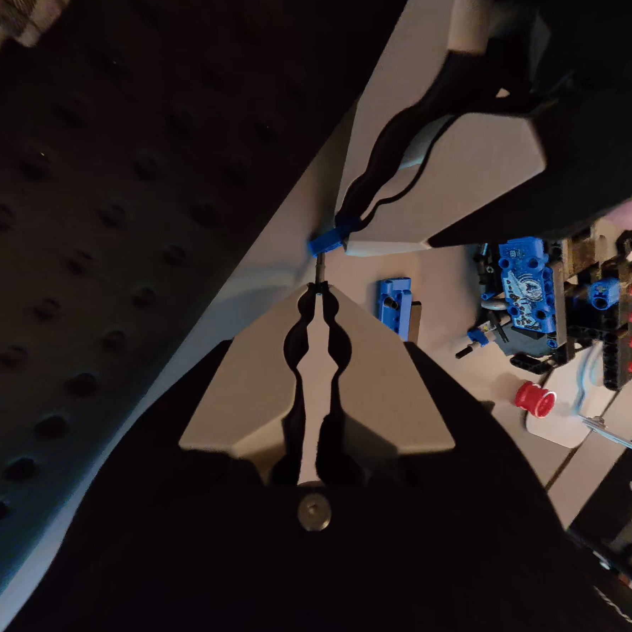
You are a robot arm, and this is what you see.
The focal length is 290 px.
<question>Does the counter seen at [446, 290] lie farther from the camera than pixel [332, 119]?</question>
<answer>yes</answer>
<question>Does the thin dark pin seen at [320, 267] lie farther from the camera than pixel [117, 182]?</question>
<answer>yes</answer>
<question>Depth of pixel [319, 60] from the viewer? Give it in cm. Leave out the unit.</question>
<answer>11.8</answer>
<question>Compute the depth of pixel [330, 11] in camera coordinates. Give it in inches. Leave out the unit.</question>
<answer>4.5</answer>
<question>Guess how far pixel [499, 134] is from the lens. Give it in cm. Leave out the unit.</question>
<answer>6.9</answer>
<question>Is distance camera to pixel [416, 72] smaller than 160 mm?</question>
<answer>yes</answer>
